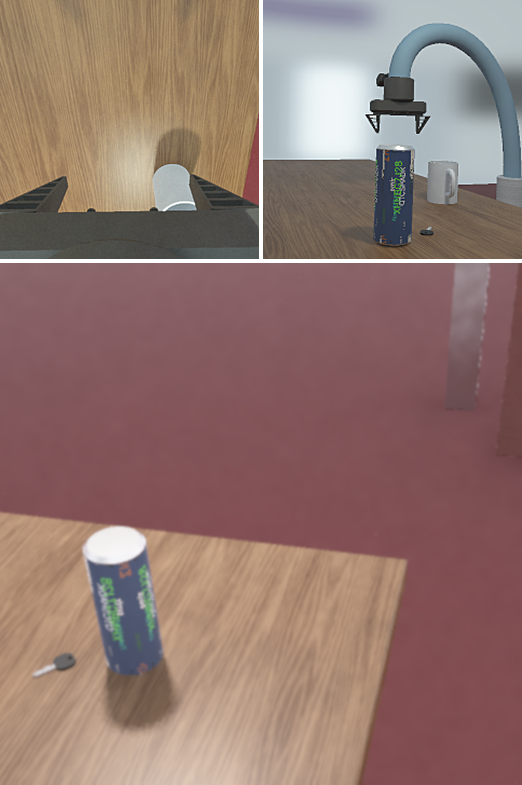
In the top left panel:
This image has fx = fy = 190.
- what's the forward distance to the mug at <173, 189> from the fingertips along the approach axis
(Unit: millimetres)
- approximately 84 millimetres
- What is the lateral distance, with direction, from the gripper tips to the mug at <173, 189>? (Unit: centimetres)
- right by 5.6 centimetres
